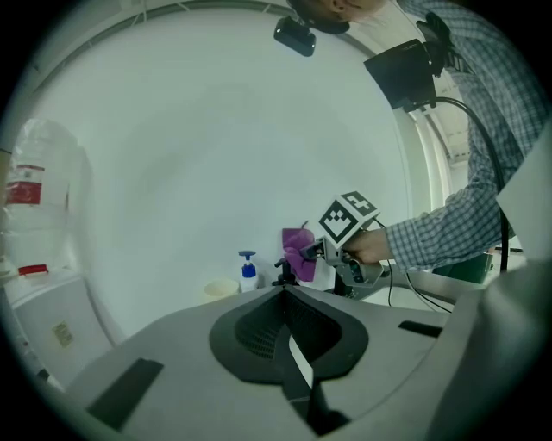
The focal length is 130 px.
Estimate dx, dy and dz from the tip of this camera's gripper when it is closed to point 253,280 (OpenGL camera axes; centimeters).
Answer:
(-6.1, -7.7, -15.6)

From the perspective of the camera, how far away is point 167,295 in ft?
0.808

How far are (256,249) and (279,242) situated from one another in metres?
0.065

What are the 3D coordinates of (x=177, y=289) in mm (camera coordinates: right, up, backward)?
(-252, -175, -256)

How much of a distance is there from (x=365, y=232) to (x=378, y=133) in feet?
2.215

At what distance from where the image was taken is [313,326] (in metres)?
0.065

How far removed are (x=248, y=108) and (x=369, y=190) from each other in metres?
0.527

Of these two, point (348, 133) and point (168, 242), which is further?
point (348, 133)

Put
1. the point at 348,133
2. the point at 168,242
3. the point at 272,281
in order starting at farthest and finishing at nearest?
the point at 348,133 > the point at 272,281 > the point at 168,242

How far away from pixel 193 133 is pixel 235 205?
0.763 feet

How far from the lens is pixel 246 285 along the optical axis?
25.4 cm

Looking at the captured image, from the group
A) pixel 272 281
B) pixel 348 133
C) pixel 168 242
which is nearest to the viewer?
pixel 168 242

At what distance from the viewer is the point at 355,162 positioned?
43.7 cm

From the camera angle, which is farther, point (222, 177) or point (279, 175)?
point (279, 175)

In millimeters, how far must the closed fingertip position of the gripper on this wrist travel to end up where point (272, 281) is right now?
252

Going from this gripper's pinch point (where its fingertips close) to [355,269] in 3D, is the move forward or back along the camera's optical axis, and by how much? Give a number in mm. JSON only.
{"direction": "forward", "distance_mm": 98}

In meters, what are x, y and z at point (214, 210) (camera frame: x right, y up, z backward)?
(-0.153, 0.024, -0.295)

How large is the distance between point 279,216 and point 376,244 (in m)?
0.232

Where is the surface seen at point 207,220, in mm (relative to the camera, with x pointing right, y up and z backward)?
(-168, 1, -290)

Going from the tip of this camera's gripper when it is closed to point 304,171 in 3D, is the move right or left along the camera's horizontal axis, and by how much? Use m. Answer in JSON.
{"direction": "right", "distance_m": 0.070}

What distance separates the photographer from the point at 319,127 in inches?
15.32

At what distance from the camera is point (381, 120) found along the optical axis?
530mm

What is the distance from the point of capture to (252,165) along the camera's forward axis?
12.72 inches

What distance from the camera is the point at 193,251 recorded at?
27.7 cm

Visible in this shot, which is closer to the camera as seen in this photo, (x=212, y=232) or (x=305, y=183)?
(x=212, y=232)

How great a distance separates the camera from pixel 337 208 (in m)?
0.195

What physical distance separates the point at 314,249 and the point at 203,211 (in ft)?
0.883
